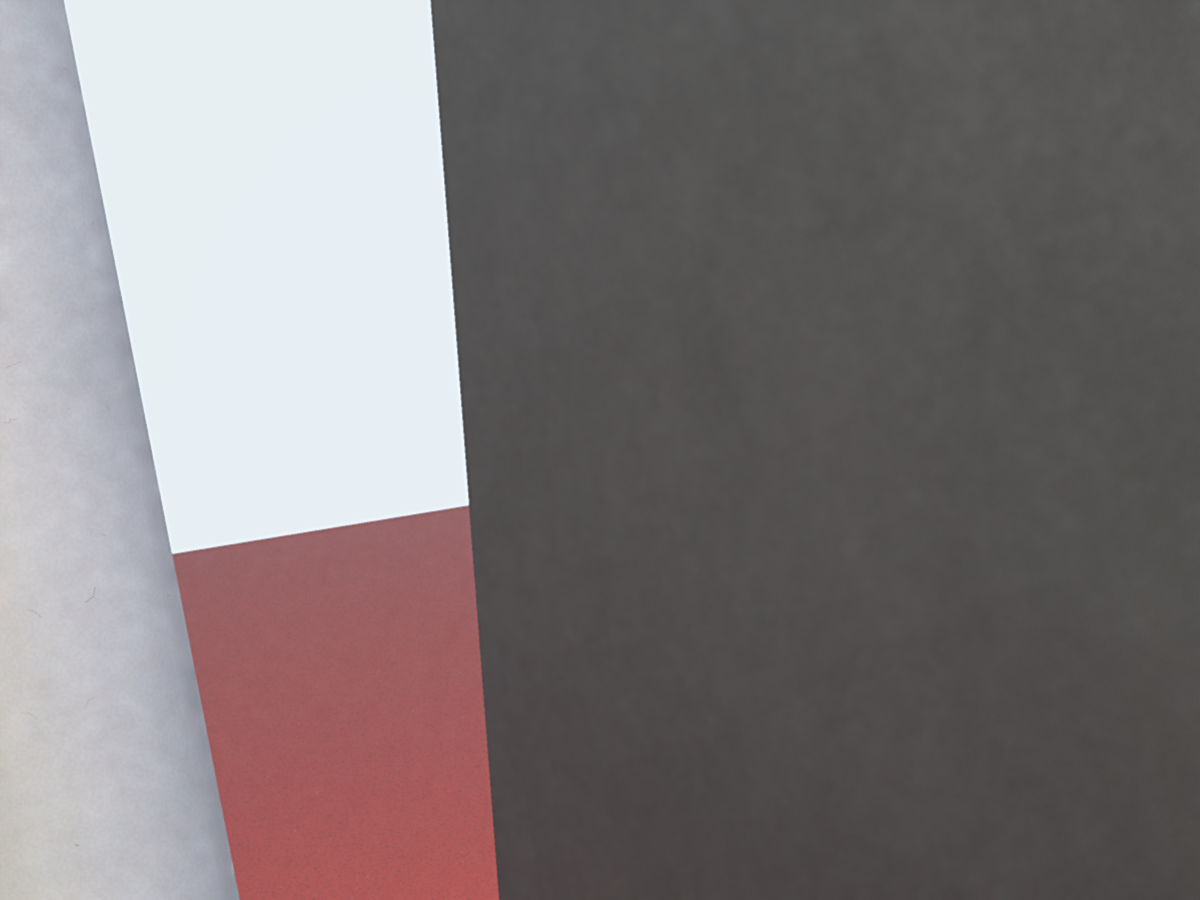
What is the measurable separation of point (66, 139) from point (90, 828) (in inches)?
5.49

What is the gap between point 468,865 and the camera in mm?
2812

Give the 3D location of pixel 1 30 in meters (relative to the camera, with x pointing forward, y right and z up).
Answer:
(0.348, -0.118, 0.082)

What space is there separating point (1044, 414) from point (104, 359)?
0.972ft

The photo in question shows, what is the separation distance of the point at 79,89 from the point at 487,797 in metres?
2.809

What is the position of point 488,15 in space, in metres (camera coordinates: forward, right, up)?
(0.859, -0.054, 0.211)

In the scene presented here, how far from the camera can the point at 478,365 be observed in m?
0.930

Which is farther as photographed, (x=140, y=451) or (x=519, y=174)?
(x=519, y=174)

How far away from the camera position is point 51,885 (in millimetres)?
356

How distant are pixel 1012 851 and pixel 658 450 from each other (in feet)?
0.821

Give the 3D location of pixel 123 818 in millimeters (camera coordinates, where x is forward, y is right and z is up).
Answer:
(359, -97, -75)

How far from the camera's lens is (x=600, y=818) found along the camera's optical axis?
2.858 feet

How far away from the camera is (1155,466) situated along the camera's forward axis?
50.1 cm

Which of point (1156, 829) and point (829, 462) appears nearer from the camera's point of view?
point (1156, 829)

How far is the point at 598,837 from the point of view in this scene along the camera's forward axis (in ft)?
2.875

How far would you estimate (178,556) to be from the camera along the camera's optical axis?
16.642 ft

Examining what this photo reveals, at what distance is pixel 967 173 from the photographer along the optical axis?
0.557 m

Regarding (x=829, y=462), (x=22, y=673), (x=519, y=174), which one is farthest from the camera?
(x=519, y=174)

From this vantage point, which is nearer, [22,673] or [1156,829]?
[22,673]

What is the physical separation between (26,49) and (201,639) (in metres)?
3.972

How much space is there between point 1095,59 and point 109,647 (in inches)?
12.46

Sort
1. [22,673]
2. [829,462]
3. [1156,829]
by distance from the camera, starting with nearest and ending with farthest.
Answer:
[22,673] → [1156,829] → [829,462]

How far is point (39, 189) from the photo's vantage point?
0.352m
